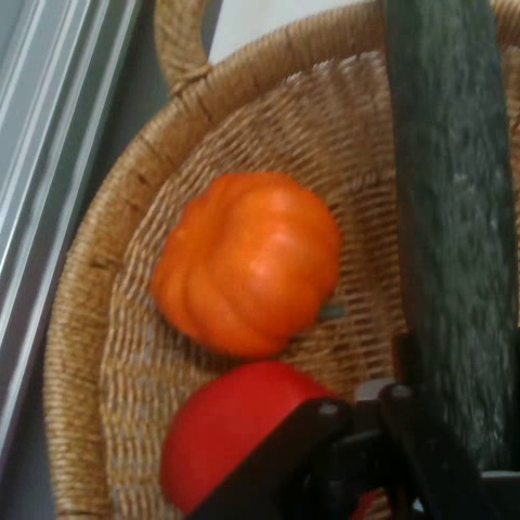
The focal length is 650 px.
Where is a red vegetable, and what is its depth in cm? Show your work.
Location: (232, 429)
Edge pixels: (162, 478), (293, 369)
Size in the image = sqrt((293 - 162)^2 + (478 - 369)^2) = 170 px
Actual size ≈ 5.9 cm
Distance from the camera = focal length * actual size / size in the image = 650 * 5.9 / 170 = 22.6 cm
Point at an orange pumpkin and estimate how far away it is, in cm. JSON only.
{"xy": [246, 263], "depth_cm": 23.5}
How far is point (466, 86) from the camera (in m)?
0.164
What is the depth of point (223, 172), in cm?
28.9
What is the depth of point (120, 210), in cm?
26.5
